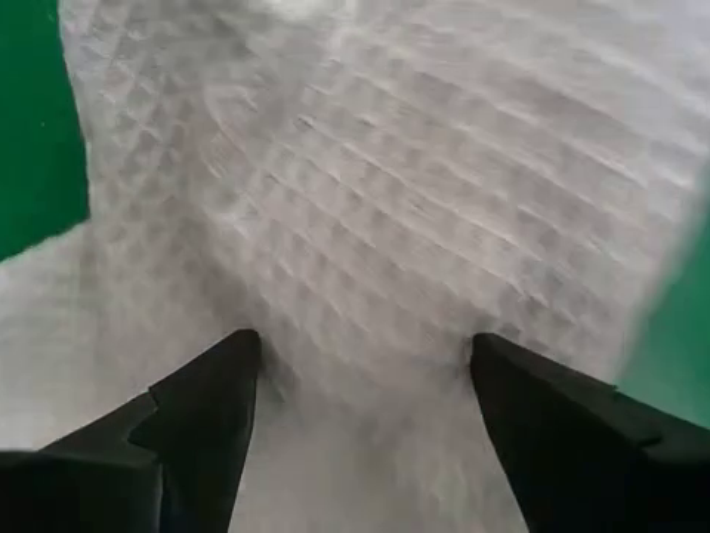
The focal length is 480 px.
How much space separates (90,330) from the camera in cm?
12.6

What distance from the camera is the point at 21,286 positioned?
4.85 inches

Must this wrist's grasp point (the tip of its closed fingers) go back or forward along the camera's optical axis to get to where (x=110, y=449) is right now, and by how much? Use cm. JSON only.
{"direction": "back", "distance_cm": 5.4}

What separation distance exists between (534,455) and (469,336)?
0.03m

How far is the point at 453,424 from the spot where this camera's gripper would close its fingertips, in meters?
0.03

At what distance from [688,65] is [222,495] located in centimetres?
12.7

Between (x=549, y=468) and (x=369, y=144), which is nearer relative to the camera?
(x=549, y=468)

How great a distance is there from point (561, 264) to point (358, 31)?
68 mm

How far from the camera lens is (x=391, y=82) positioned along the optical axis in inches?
4.18

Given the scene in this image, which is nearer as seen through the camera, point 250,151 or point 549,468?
point 549,468

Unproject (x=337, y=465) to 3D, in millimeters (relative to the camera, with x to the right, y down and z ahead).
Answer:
(-5, 51, 122)

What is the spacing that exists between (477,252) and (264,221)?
0.05 meters

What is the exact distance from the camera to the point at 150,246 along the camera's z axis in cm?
11.6

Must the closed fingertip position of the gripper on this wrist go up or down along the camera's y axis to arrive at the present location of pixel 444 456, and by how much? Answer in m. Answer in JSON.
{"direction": "down", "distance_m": 0.027}

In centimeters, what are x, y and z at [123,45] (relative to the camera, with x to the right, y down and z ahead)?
(-5.3, -5.0, 10.5)

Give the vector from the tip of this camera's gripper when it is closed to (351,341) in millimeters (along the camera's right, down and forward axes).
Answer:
(-4, -2, 1)

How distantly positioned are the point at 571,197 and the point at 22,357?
149 millimetres

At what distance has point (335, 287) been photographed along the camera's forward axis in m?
0.11

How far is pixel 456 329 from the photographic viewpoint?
0.11 m

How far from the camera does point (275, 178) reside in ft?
0.36

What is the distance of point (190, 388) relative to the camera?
0.07 metres

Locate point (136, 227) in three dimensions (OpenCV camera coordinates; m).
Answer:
(-0.054, -0.010, 0.115)

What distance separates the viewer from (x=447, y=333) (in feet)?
0.36

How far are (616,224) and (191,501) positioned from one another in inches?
4.02
